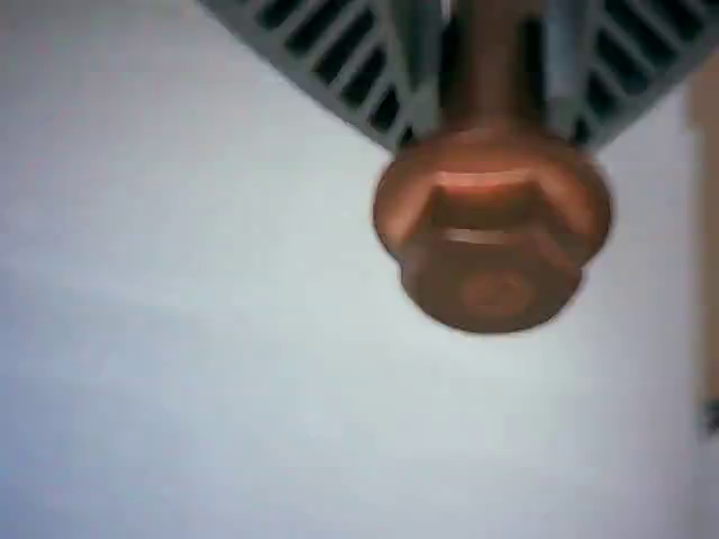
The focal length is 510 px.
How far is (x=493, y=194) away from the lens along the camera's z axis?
0.210 feet

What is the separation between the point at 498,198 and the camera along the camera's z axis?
64 millimetres

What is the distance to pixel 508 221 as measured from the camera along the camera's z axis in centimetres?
6.3

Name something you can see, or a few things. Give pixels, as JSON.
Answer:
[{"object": "copper bolt", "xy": [491, 240]}]

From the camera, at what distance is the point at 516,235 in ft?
0.206
